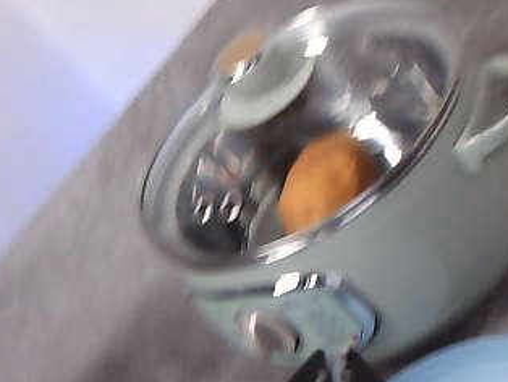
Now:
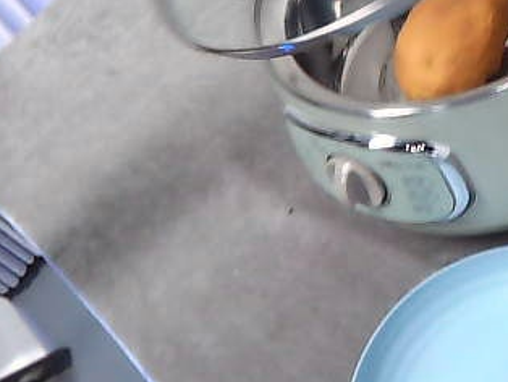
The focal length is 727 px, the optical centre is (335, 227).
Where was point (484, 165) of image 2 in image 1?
[378, 282]
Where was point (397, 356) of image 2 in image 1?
out of view
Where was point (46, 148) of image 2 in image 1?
out of view
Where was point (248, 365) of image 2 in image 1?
out of view
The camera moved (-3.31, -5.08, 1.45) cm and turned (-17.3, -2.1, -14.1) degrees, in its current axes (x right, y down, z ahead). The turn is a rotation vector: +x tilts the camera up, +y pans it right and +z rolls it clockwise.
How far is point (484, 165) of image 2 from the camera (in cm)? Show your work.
Same point in image 1: (378, 282)
Lens distortion: small
With the camera's turn undone = (378, 282) rotated by (17.3, 2.1, 14.1) degrees = (418, 74)
Parallax in y = 74 - 165 = -91 px
Pixels from centre = 74 - 227 = -153 px
Depth = (focal length * move down - pixels from centre * move ahead) / parallax = (727 * (-5.08) - (-153) * 1.45) / (-91) = (-3693.16 - (-221.85)) / (-91) = -3471.31 / (-91) = 38.1 cm
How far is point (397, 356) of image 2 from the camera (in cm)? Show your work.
Same point in image 1: out of view, so can't triangulate
Estimated depth: about 42.9 cm
